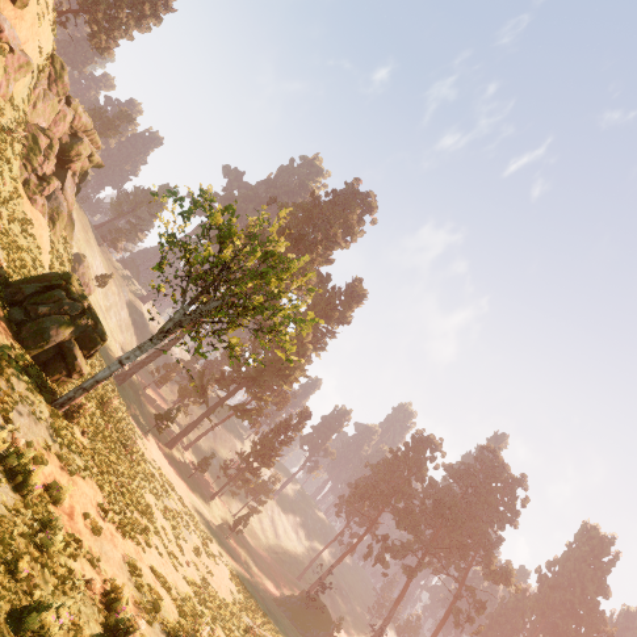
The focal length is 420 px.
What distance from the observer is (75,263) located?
154ft

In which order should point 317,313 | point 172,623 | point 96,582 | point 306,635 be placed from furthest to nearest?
point 317,313 → point 306,635 → point 172,623 → point 96,582

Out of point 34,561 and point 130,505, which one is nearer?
point 34,561

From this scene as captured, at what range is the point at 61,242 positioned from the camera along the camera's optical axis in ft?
96.1

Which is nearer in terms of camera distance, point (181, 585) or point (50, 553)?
point (50, 553)

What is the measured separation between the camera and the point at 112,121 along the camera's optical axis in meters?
70.4

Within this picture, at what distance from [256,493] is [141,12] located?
68099 mm

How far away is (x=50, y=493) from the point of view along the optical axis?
1100cm

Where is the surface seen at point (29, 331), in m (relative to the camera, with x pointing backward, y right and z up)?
(-14.11, -8.97, -0.33)

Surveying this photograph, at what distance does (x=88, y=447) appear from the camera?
16127 millimetres

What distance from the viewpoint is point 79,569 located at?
31.8 feet

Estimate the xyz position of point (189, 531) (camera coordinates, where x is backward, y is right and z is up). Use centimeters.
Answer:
(-2948, -825, -1380)

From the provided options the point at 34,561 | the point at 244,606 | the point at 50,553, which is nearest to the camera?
the point at 34,561

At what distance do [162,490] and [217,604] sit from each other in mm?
8174

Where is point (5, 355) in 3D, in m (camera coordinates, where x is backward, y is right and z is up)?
(-12.43, -8.48, -0.93)

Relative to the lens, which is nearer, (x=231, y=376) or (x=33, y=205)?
(x=33, y=205)

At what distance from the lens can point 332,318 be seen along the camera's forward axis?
2230 inches

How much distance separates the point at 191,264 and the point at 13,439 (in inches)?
307

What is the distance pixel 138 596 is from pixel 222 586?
1828 centimetres

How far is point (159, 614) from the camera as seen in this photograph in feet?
40.1

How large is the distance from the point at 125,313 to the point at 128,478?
59897 millimetres

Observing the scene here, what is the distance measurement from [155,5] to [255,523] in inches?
3078

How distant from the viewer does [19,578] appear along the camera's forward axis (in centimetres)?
768
